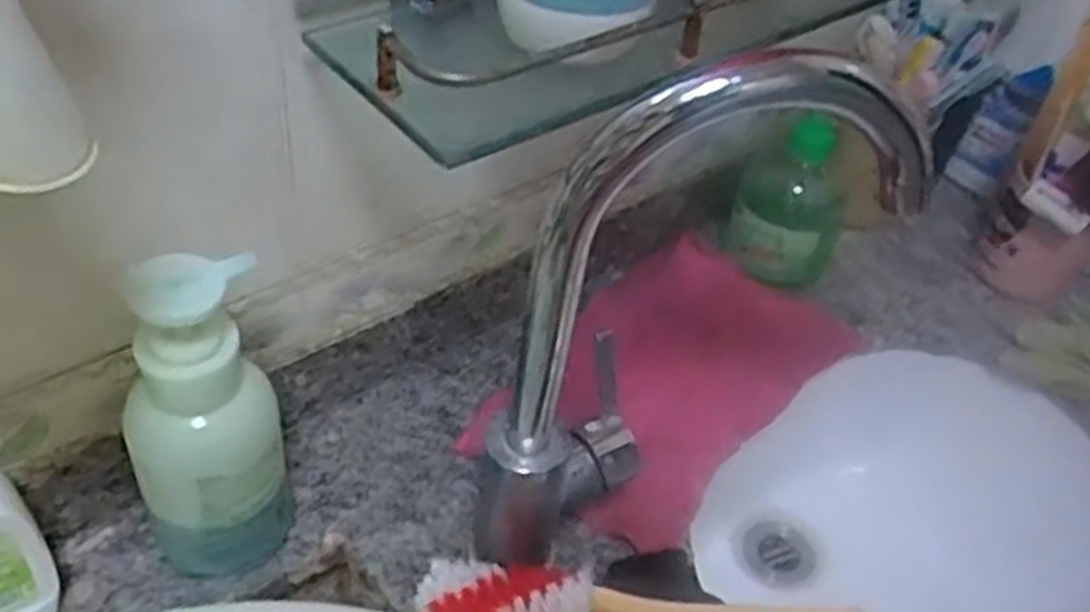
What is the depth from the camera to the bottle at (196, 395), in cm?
52.0
